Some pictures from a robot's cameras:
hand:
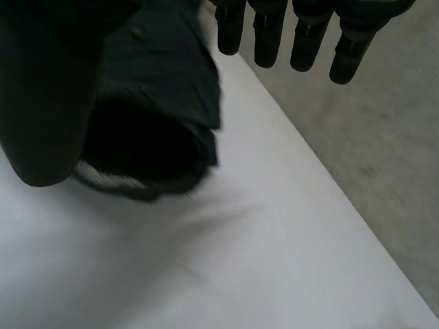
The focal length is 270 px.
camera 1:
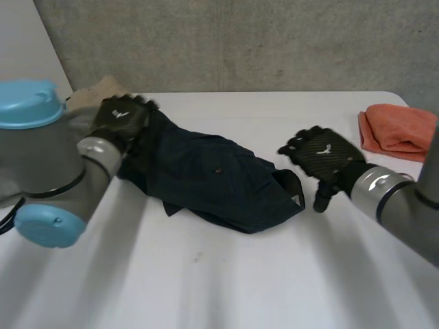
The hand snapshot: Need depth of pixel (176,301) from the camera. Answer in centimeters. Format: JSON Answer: {"answer_cm": 20.2}
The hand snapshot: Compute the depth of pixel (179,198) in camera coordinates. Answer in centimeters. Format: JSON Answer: {"answer_cm": 26.9}
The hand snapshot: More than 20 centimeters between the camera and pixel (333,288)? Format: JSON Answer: {"answer": true}
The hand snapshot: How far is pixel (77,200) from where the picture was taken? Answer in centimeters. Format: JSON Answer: {"answer_cm": 20.4}
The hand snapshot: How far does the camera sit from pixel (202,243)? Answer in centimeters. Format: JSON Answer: {"answer_cm": 25.3}
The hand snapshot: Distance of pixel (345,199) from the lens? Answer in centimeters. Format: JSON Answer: {"answer_cm": 60.4}
